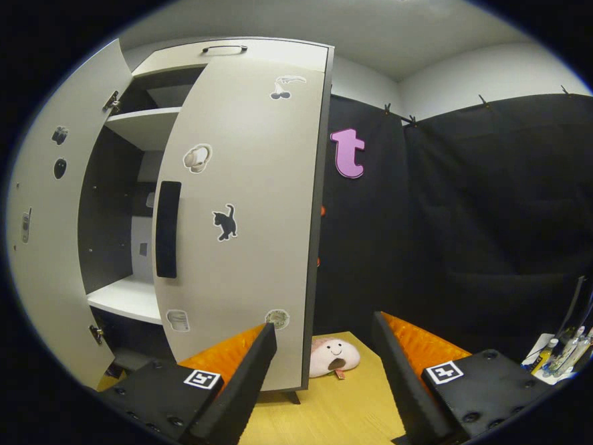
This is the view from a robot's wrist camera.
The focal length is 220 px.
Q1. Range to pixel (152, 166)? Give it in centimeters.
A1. 66.9 centimeters.

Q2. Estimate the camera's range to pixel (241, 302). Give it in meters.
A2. 0.310 meters.

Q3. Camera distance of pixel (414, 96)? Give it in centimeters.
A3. 133.4 centimeters.

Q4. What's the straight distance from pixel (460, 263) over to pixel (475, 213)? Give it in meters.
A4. 0.293 meters.

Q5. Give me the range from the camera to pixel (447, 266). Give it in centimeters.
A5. 86.2 centimeters.

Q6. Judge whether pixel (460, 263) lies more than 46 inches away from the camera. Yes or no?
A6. No.

